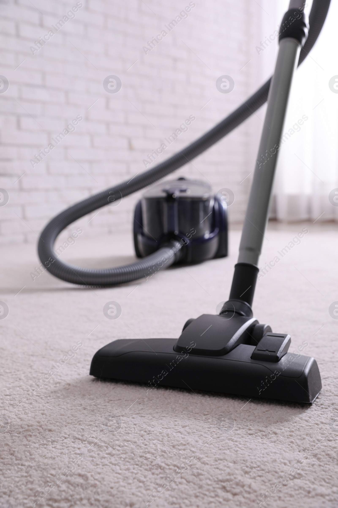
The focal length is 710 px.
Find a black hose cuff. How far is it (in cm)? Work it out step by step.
Pixel: (294, 26)
Opposite edges: (292, 8), (302, 47)
Apparent size = √((302 − 292)² + (47 − 8)²) = 40 px
True size ≈ 5.7 cm
Distance = focal length × true size ÷ apparent size = 710 × 5.7 ÷ 40 = 101.2 cm
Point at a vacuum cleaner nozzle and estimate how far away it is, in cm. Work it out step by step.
Pixel: (215, 359)
Opposite edges: (96, 353), (316, 366)
Apparent size = √((316 − 96)² + (366 − 353)²) = 220 px
True size ≈ 28.2 cm
Distance = focal length × true size ÷ apparent size = 710 × 28.2 ÷ 220 = 91.0 cm
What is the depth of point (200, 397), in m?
0.907
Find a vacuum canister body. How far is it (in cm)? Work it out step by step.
Pixel: (181, 220)
Opposite edges: (135, 213), (227, 226)
Apparent size = √((227 − 135)² + (226 − 213)²) = 93 px
True size ≈ 25.6 cm
Distance = focal length × true size ÷ apparent size = 710 × 25.6 ÷ 93 = 195.4 cm
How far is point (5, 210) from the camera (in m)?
2.628
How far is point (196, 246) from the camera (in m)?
1.943
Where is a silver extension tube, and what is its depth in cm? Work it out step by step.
Pixel: (268, 152)
Opposite edges: (246, 262), (295, 2)
Apparent size = √((295 − 246)² + (262 − 2)²) = 265 px
True size ≈ 37.0 cm
Distance = focal length × true size ÷ apparent size = 710 × 37.0 ÷ 265 = 99.1 cm
